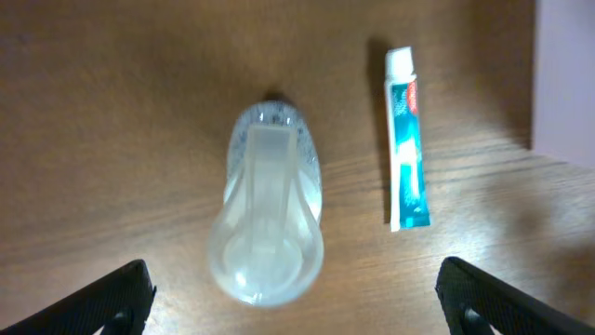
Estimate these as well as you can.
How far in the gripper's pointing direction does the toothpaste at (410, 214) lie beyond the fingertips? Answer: Approximately 140 millimeters.
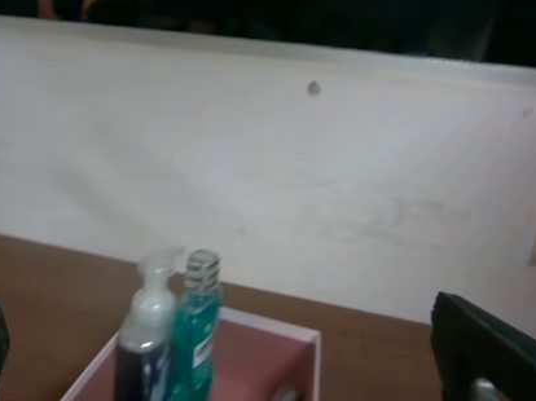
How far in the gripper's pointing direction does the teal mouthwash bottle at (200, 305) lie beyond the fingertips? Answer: Approximately 231 millimeters.
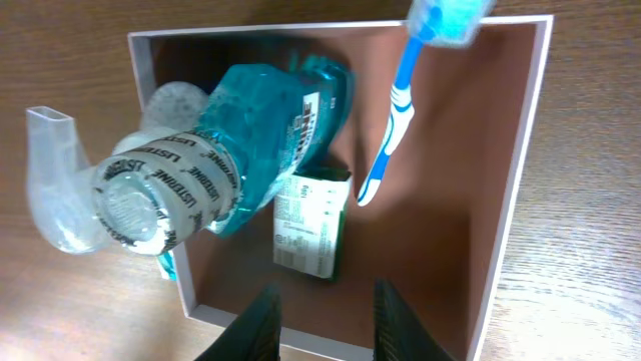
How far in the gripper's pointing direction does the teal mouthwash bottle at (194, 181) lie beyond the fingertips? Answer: Approximately 14 millimeters.
